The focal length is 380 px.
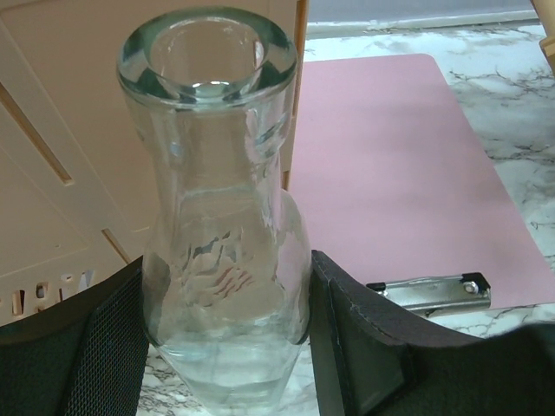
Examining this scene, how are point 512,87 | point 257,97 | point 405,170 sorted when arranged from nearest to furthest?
point 257,97
point 405,170
point 512,87

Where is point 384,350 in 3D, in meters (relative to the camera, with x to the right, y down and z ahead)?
(0.018, 0.024, 0.063)

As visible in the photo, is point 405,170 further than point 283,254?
Yes

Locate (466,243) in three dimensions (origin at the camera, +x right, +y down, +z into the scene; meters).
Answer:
(0.162, 0.030, 0.333)

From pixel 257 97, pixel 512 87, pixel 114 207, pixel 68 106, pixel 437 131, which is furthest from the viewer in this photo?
pixel 512 87

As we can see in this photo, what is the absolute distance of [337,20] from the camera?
1.678 feet

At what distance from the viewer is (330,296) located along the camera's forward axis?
102 millimetres

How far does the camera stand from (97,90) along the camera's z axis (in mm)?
97

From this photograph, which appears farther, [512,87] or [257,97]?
[512,87]

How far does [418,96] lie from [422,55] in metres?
0.075

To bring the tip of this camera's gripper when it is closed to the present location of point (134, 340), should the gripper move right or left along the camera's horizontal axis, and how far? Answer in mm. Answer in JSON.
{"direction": "left", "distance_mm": 22}

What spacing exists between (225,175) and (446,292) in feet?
0.889

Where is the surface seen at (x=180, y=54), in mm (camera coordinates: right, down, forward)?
(-24, -38, 91)

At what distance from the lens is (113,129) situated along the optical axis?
10.9 cm

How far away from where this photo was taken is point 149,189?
13.9 cm

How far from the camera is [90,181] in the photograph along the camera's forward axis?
122 millimetres

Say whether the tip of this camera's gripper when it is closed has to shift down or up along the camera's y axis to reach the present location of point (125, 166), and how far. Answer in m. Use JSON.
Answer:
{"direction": "up", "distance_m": 0.035}

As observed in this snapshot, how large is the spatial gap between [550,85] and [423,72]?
139 mm

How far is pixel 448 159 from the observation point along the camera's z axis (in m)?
0.383

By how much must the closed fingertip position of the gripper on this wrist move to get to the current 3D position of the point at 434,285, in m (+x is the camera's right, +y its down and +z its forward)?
(0.143, 0.042, 0.160)

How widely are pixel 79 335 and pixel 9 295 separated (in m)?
0.118

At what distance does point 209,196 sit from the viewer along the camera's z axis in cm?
9.2

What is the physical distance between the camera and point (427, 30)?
19.63 inches

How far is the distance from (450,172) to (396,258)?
0.114m

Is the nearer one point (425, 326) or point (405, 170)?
point (425, 326)

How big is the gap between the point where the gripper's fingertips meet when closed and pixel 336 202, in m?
0.218

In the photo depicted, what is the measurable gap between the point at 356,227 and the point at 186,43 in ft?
0.886
